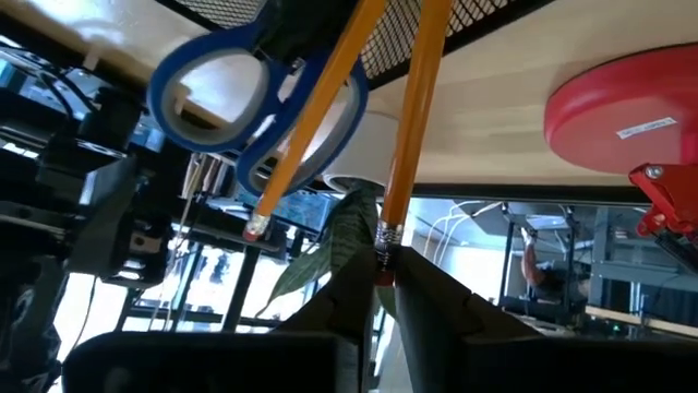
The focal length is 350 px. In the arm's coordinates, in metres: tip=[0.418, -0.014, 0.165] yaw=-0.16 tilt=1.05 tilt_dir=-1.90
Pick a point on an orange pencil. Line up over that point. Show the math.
Orange pencil: at (416, 120)
Spot straight below the gripper: above the image
Error right in the image ≈ -0.004 m
Error up in the image ≈ 0.018 m, ignoring height (the point only appears below the landing spot because of the viewpoint)
Image right, in the arm's axes = (cos(yaw), sin(yaw)) = (cos(-0.16), sin(-0.16)) = (0.987, -0.159)
Image up, in the arm's axes = (-sin(yaw), cos(yaw)) = (0.159, 0.987)
Move = error right × image right + error up × image up = -0.004 × (0.987, -0.159) + 0.018 × (0.159, 0.987) = (-0.001, 0.018) m
Target = tip + move = (0.418, -0.014) + (-0.001, 0.018) = (0.417, 0.004) m
Distance to move = √((-0.001)² + 0.018²) = 0.018 m
Lined up before the move (within 0.02 m)? 0.018 < 0.02, so yes
